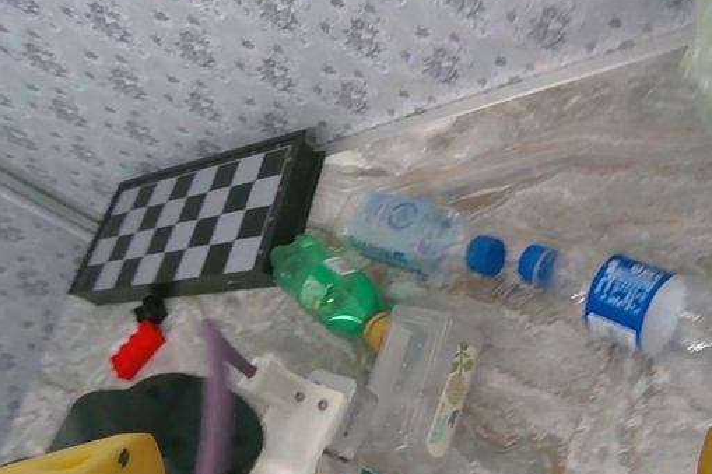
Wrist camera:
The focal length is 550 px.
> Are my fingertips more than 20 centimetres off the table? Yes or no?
yes
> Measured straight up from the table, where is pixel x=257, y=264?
4.1 centimetres
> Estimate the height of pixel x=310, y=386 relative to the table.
14.6 centimetres
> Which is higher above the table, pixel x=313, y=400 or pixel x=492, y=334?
pixel x=313, y=400
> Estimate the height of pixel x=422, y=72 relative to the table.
3.5 centimetres
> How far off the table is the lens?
38.4 centimetres
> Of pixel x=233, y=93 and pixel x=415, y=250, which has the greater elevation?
pixel x=233, y=93
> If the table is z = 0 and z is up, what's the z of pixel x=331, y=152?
0.0 centimetres
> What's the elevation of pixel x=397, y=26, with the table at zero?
9.6 centimetres
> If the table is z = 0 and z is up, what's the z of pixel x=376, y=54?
7.6 centimetres
